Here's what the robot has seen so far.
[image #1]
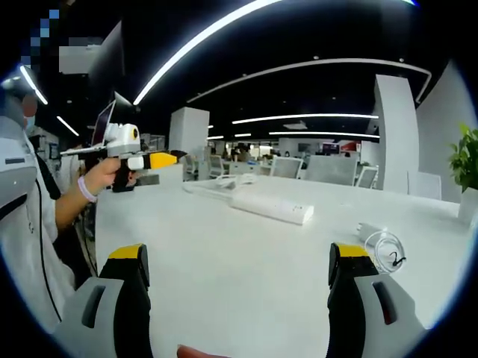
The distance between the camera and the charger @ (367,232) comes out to 190 millimetres.
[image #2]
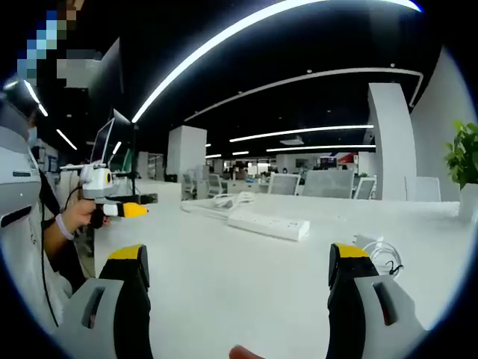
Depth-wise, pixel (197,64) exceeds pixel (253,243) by 1929 millimetres.
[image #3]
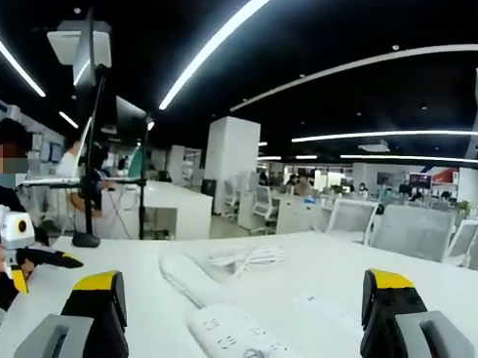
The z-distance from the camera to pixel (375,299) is 68 millimetres.
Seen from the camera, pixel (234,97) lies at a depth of 4231 millimetres.
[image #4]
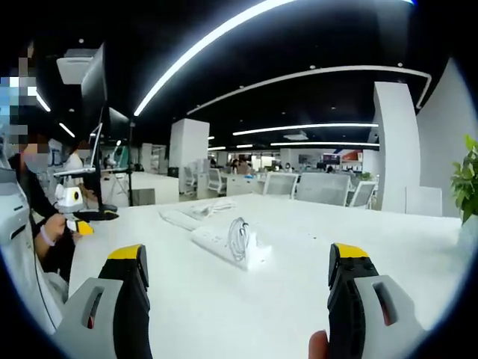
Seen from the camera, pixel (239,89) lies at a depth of 3044 millimetres.
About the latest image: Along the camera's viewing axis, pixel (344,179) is 934 millimetres out.
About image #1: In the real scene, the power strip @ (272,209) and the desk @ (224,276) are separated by 218 millimetres, point to point.
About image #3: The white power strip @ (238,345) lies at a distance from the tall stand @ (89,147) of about 949 millimetres.
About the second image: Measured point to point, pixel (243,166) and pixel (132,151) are 3924 millimetres apart.
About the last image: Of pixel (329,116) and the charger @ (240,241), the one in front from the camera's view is the charger @ (240,241).
